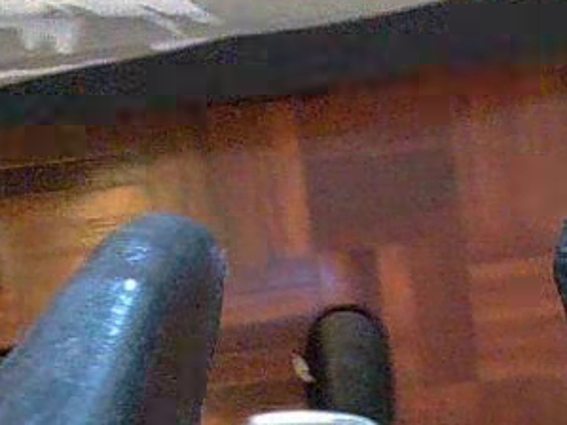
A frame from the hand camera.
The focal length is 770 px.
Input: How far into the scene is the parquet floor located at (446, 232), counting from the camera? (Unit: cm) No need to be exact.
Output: roughly 64cm
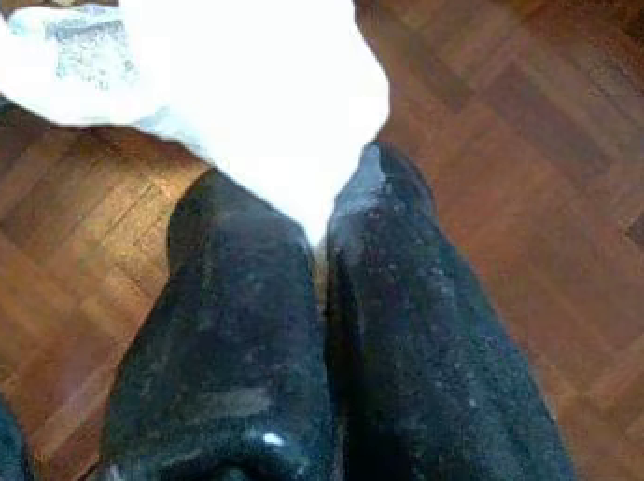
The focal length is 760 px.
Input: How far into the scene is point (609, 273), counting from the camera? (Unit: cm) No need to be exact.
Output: roughly 67cm
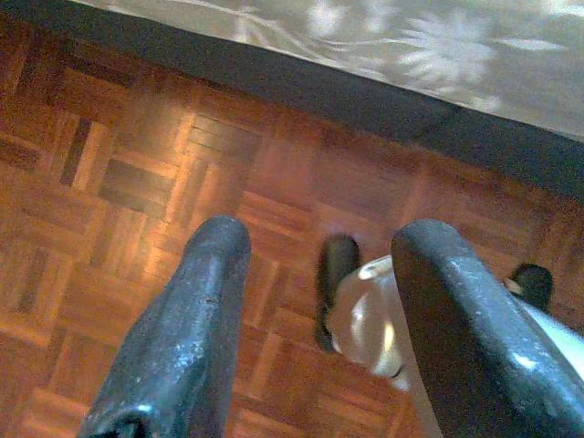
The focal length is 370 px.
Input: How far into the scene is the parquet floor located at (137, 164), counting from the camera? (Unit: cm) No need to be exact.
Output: roughly 69cm
